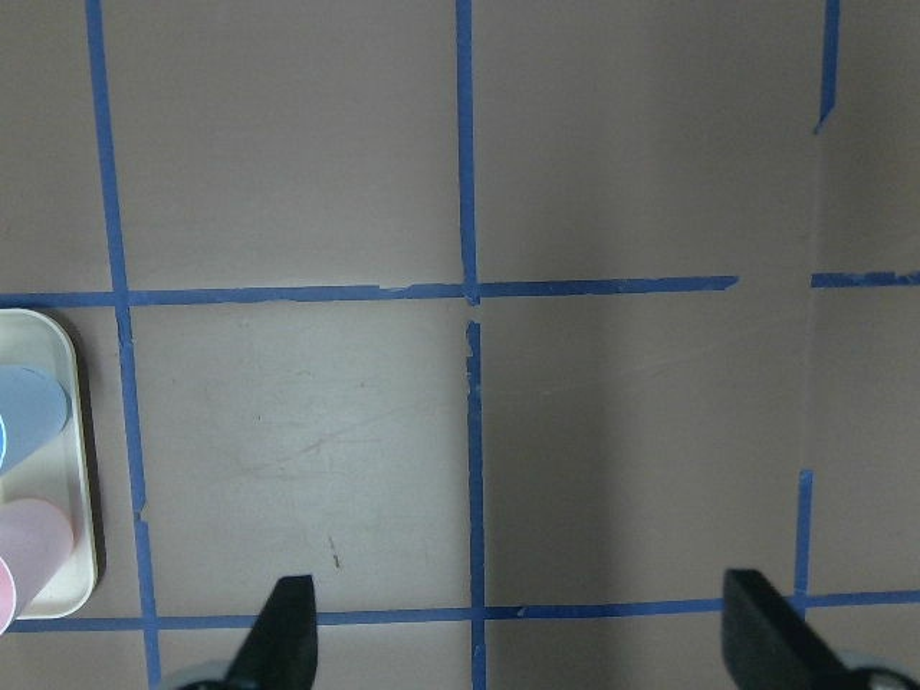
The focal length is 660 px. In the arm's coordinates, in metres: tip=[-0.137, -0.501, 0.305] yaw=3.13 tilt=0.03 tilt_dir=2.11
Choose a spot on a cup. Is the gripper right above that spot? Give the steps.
Cup: pixel (36, 532)
Going straight down, the gripper lands at: (474, 370)
Gap right in the image ≈ -0.291 m
Gap up in the image ≈ -0.099 m
Image right, in the arm's axes = (cos(yaw), sin(yaw)) = (cos(3.13), sin(3.13)) = (-1.000, 0.012)
Image up, in the arm's axes = (-sin(yaw), cos(yaw)) = (-0.012, -1.000)
Move = gap right × image right + gap up × image up = -0.291 × (-1.000, 0.012) + (-0.099) × (-0.012, -1.000) = (0.292, 0.096) m
New position = tip + move = (-0.137, -0.501) + (0.292, 0.096) = (0.155, -0.405) m
Distance to move = √(0.292² + 0.096²) = 0.307 m
Lined up (within 0.02 m)? 0.307 ≥ 0.02, so no
